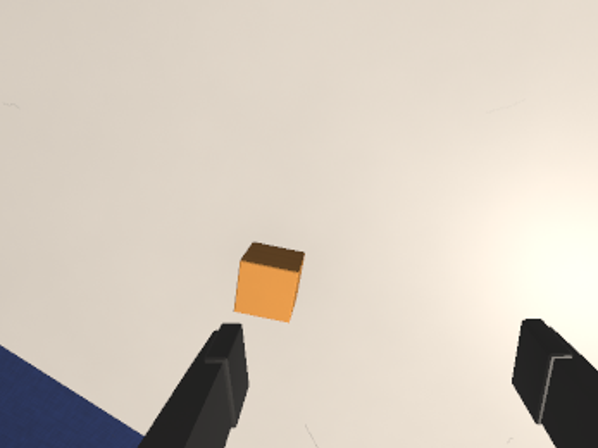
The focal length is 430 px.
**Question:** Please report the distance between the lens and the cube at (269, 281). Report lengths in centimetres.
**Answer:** 17 cm.

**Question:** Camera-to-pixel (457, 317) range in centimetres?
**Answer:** 19 cm.

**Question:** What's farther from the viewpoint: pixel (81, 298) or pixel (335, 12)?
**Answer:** Pixel (81, 298).

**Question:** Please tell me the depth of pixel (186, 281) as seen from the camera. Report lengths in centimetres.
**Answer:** 20 cm.

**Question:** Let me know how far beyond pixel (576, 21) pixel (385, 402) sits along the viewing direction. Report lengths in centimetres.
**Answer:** 6 cm.

